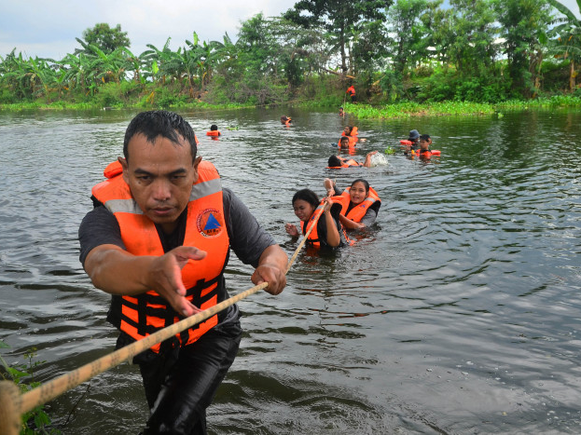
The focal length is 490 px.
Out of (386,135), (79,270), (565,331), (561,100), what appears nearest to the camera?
(565,331)

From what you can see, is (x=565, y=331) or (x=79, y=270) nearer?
(x=565, y=331)

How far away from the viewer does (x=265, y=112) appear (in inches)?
1405

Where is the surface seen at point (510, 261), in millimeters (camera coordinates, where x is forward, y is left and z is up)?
(5921, -2656, -529)

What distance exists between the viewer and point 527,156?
13.0 meters

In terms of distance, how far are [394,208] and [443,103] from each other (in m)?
26.1

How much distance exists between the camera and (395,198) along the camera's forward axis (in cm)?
940

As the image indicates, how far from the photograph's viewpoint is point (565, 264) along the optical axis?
5.76 m

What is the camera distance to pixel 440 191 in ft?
32.0

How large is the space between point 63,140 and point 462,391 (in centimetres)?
1941

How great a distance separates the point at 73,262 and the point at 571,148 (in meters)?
13.4

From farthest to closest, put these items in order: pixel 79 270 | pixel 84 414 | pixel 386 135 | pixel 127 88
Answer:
1. pixel 127 88
2. pixel 386 135
3. pixel 79 270
4. pixel 84 414

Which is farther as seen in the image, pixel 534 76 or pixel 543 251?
pixel 534 76

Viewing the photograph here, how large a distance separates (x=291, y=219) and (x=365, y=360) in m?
4.54

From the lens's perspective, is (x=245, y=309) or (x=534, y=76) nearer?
(x=245, y=309)

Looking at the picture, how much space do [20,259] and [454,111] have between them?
2551 centimetres

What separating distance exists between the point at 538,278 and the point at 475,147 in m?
10.3

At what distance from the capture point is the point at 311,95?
42.1 m

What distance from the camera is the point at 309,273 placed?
600 centimetres

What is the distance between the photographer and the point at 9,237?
716cm

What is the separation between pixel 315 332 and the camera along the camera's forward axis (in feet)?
14.5

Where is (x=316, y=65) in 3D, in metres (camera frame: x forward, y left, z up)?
(40.43, -2.15, 12.50)

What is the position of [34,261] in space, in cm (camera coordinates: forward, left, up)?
(616, 319, -55)
